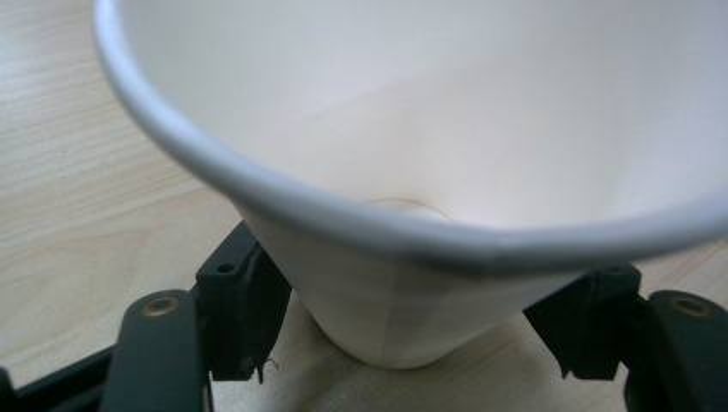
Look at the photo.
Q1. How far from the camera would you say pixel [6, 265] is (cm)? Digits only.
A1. 11.8

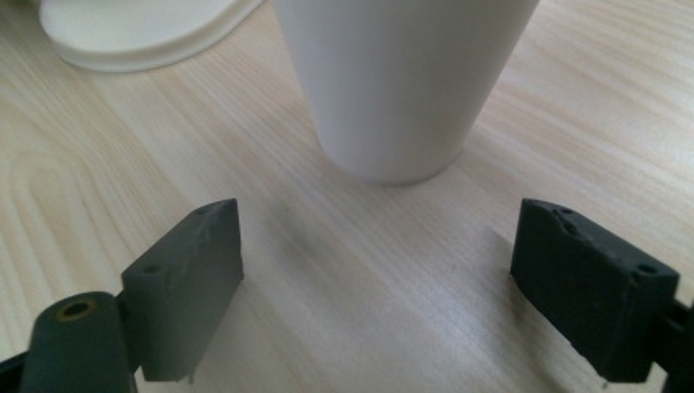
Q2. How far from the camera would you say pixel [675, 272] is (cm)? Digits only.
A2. 5.8

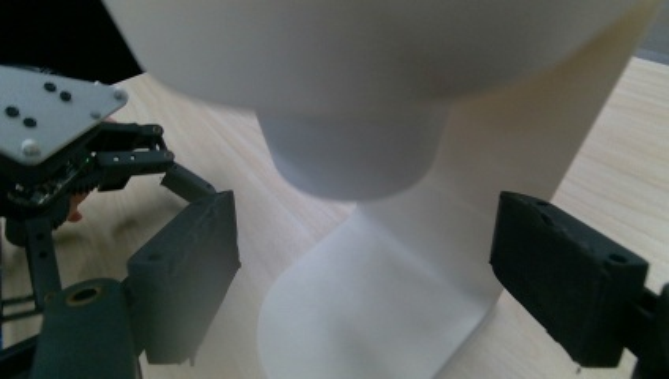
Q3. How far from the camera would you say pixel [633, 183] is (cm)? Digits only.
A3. 25.2

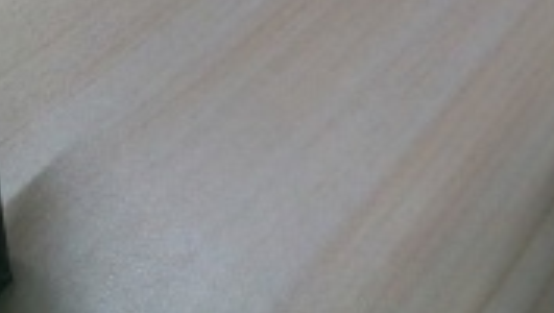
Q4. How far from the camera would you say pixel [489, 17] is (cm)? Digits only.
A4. 11.7

